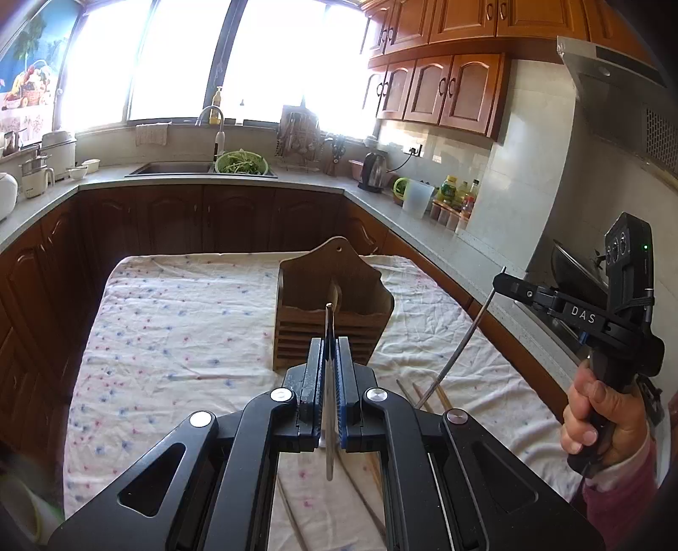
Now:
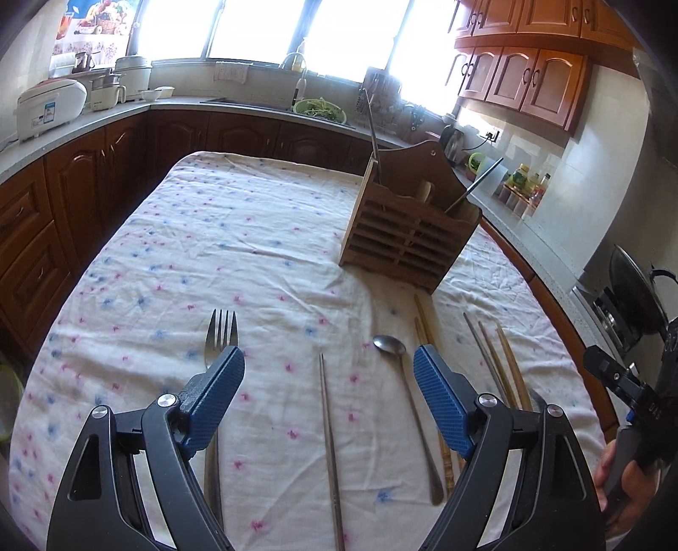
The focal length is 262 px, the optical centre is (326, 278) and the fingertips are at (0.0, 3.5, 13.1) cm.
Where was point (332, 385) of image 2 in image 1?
[286, 484]
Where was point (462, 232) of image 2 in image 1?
[378, 323]
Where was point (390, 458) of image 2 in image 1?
[343, 525]
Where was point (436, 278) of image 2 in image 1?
[364, 359]
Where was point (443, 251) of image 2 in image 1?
[363, 341]
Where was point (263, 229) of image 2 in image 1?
[200, 347]
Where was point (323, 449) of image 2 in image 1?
[291, 530]
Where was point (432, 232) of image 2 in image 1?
[350, 330]
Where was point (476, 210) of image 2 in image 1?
[389, 297]
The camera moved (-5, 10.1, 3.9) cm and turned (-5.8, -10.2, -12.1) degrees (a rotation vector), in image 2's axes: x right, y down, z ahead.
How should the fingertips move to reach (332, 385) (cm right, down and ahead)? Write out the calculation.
Match in image 1: (286, 484)
Lens distortion: too large to triangulate
Depth ≈ 20.7 cm
Right of the camera ≈ 0.5 cm
Down from the camera ≈ 9.0 cm
From the fingertips = (right, down, depth) - fingertips = (0.5, 9.0, 20.7) - (0.0, 3.5, 13.1) = (0.5, 5.5, 7.6) cm
Would closing now pinch that exact spot? no
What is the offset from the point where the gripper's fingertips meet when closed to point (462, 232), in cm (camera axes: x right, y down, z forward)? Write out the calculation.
Match in image 1: (378, 323)
Lens distortion: too large to triangulate
Depth ≈ 28.5 cm
Right of the camera ≈ 16.6 cm
Down from the camera ≈ -5.6 cm
From the fingertips = (right, down, depth) - fingertips = (16.6, -5.6, 28.5) - (0.0, 3.5, 13.1) = (16.6, -9.1, 15.4) cm
Would closing now pinch that exact spot? no
